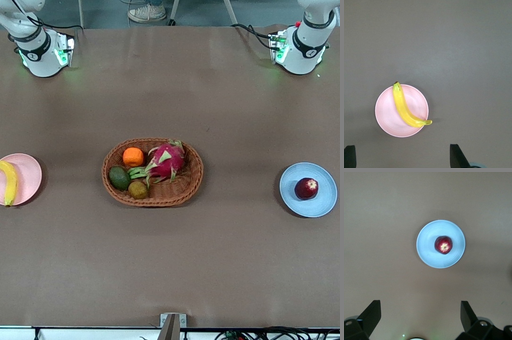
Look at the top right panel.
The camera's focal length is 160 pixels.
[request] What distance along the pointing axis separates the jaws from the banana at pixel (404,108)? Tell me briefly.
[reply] The banana at pixel (404,108) is 40.3 centimetres ahead.
